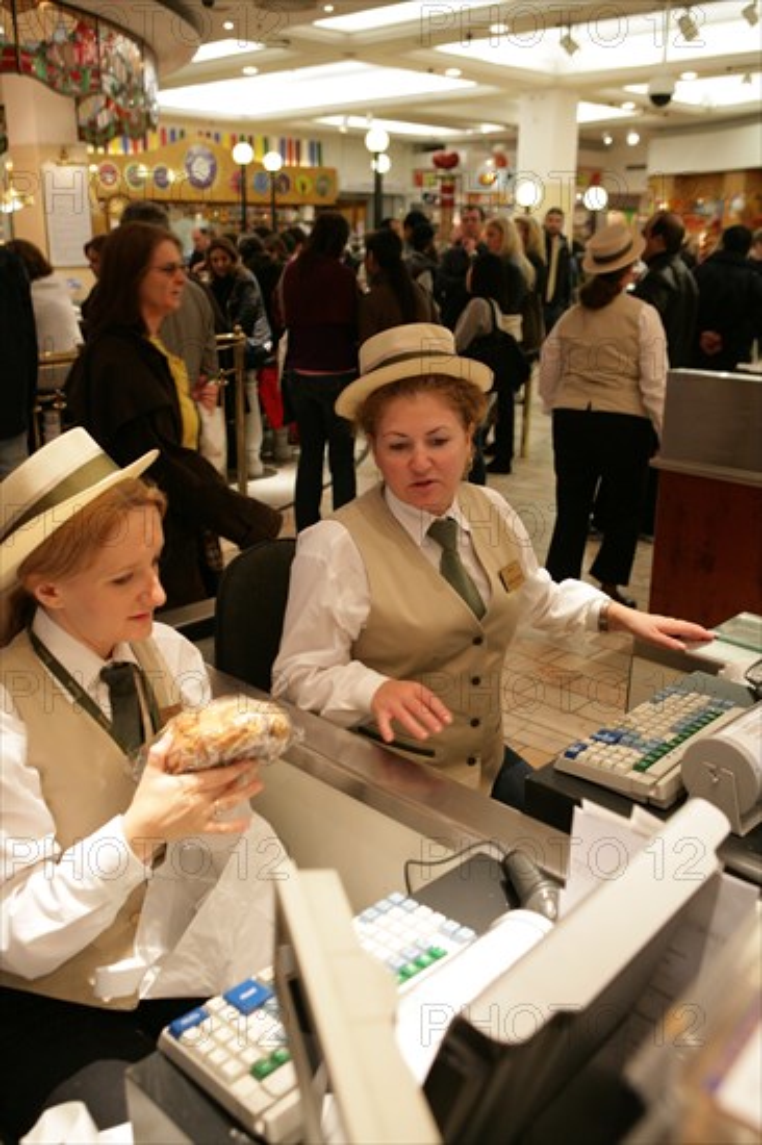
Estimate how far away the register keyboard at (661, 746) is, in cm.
146.3
